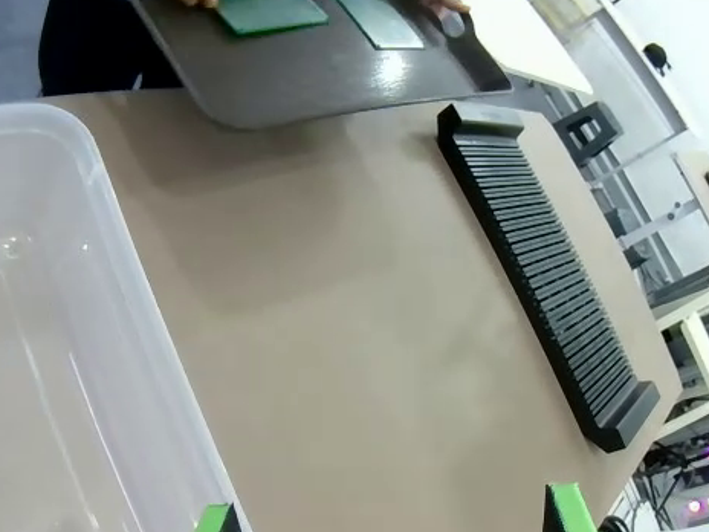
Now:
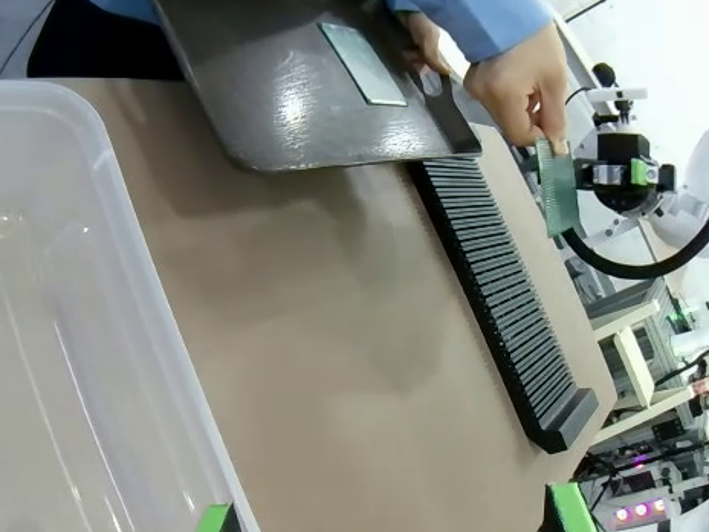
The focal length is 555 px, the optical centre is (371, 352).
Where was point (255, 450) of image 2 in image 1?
[282, 461]
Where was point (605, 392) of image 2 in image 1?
[668, 385]
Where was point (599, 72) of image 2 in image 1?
[650, 53]
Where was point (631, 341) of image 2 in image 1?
[699, 328]
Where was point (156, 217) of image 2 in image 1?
[173, 227]
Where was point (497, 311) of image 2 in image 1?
[547, 302]
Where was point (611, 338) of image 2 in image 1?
[678, 326]
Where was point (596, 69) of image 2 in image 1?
[647, 50]
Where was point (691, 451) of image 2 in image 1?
out of view
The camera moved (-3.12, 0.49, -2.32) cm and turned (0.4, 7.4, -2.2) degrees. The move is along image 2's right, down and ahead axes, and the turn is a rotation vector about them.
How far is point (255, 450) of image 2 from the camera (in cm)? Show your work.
Same point in image 1: (282, 461)
Lens distortion: small
Without the rotation = (282, 461) rotated by (-0.4, -7.4, 2.2) degrees = (202, 463)
Shift in x = 202 - 255 = -53 px
Pixels from centre = 202 - 371 = -169 px
Depth = (focal length × move right - pixels from centre × move ahead) / shift = (555 × (-3.12) - (-169) × (-2.32)) / (-53) = (-1731.6 - 392.08) / (-53) = -2123.68 / (-53) = 40.1 cm
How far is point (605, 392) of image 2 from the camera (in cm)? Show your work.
Same point in image 1: (668, 385)
Lens distortion: too large to triangulate
Estimated depth ≈ 97.1 cm
